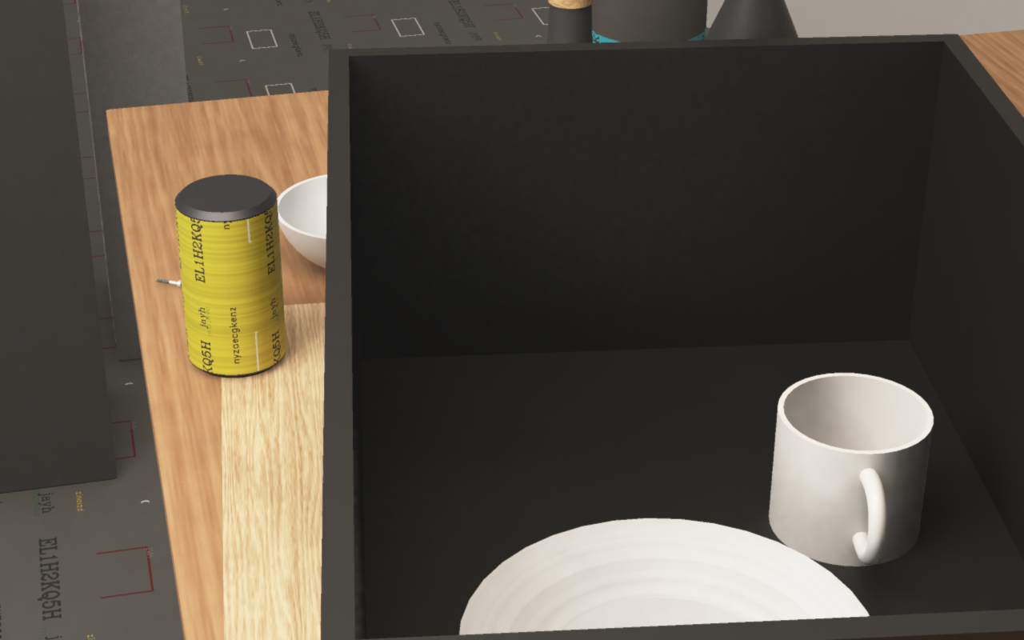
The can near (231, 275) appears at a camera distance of 1.24 metres.
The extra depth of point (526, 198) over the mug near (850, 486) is 0.18 metres.
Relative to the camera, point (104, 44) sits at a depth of 2.69 metres.
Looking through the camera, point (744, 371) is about 1.29 metres away.
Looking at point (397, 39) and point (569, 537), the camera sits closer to point (569, 537).
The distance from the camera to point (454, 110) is 1.22 metres.
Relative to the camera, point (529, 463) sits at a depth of 1.19 metres.
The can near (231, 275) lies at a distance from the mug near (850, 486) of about 0.42 metres.
